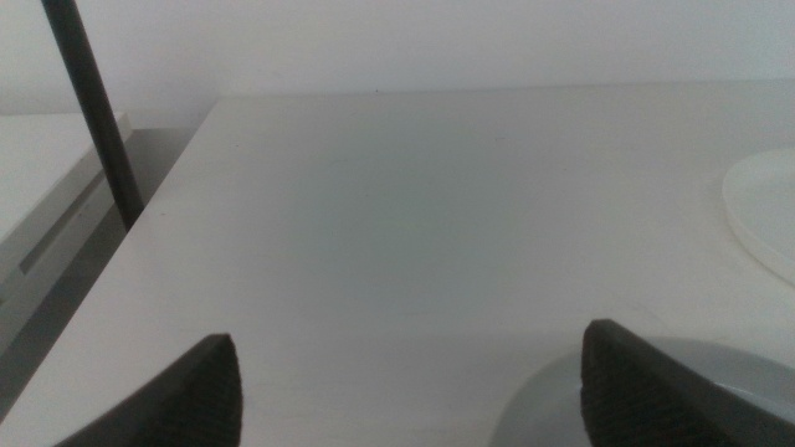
<question>Distance, please: fingertips to the dark rod at (114, 160). (Unit: millimetres)</question>
<answer>389</answer>
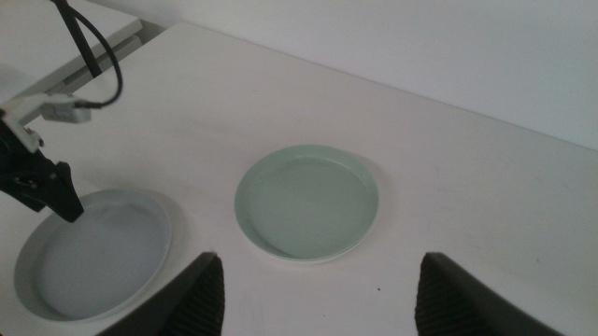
<question>Distance, please: fingertips to the pale mint green bowl at (306, 200). (Unit: millimetres)</question>
<answer>435</answer>
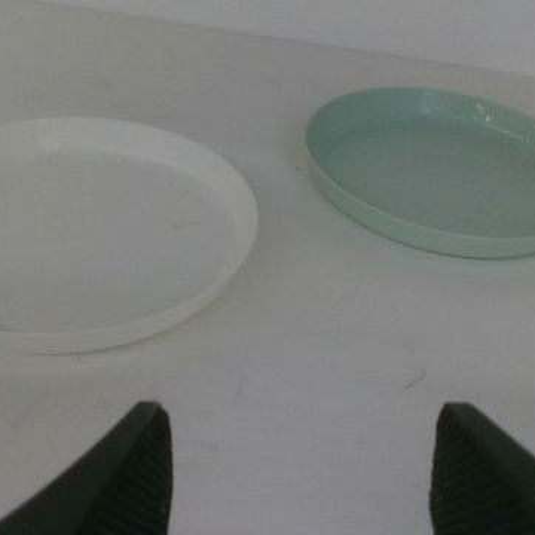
<question>Distance, please: fingertips to the pale mint green bowl at (445, 170). (Unit: millimetres)</question>
<answer>362</answer>
